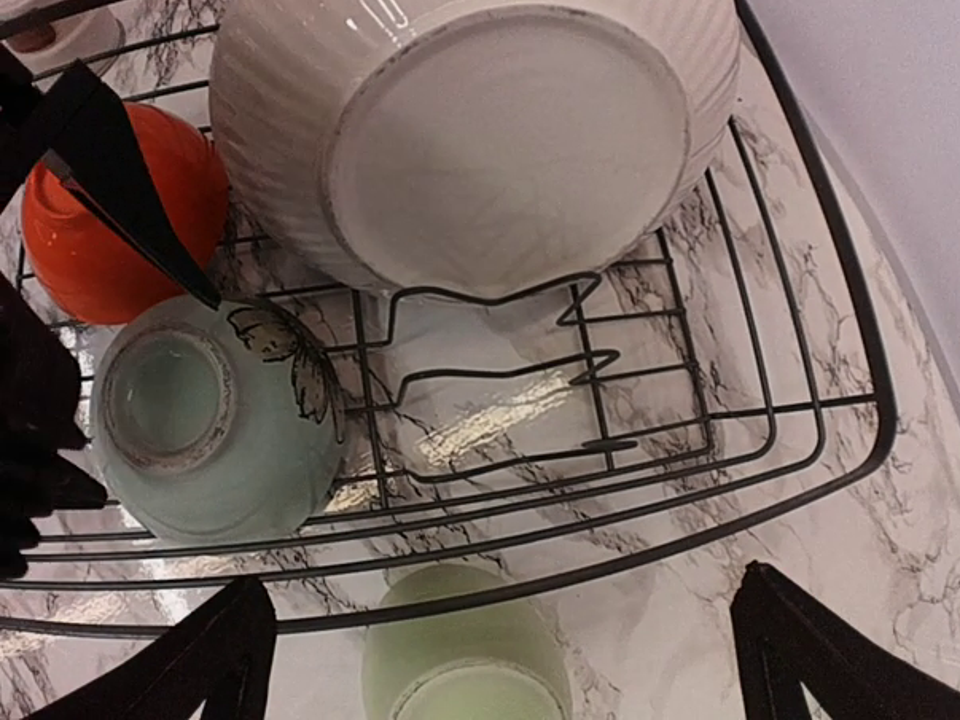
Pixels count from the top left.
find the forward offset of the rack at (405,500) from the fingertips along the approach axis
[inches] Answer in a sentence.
The approach-axis offset between the TCP and the rack at (405,500) is 4.9 inches.

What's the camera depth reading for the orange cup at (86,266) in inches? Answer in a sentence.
Measured from the camera, the orange cup at (86,266) is 7.4 inches away.

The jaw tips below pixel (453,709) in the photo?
No.

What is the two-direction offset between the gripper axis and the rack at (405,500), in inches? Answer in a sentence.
In the gripper frame, pointing the fingers straight at the rack at (405,500) calls for a shift of 1.8 inches to the left and 3.6 inches down.

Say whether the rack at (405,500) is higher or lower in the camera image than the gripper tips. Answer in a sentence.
In the camera image, the rack at (405,500) appears higher than the gripper tips.

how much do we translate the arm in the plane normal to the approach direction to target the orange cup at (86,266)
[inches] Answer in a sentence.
For a straight-on approach to the orange cup at (86,266), shift the end effector 7.0 inches to the left and 1.1 inches up.

